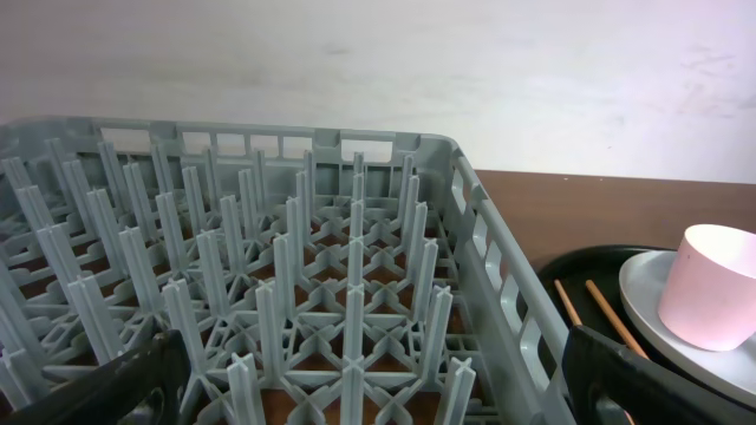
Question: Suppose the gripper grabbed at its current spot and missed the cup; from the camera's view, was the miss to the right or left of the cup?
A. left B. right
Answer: A

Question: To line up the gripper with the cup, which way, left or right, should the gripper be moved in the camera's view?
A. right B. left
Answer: A

